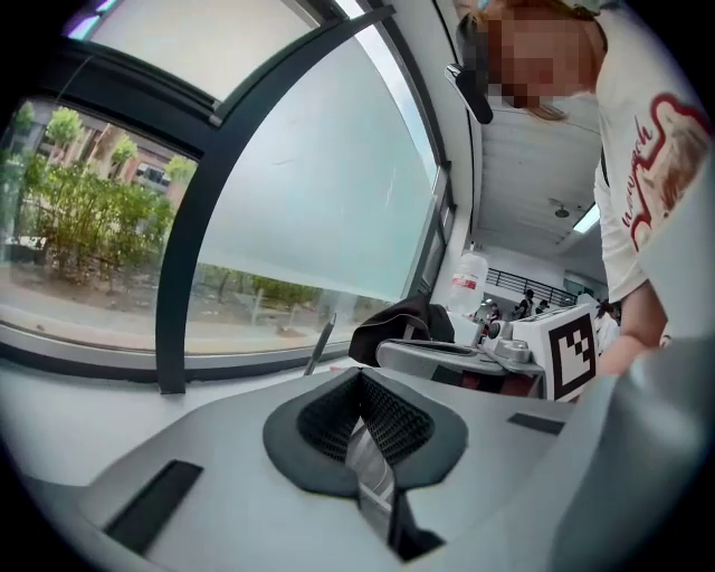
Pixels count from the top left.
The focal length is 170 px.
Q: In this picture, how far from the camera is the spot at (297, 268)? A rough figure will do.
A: ~0.67 metres
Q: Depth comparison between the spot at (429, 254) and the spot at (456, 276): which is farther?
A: the spot at (429, 254)
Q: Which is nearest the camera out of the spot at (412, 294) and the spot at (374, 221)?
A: the spot at (374, 221)
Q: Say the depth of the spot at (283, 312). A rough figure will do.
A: ~0.67 metres
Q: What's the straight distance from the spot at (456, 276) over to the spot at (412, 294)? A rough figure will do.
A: ~0.57 metres
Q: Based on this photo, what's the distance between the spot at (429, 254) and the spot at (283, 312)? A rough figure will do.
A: ~1.72 metres
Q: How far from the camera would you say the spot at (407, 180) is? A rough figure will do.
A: ~1.13 metres
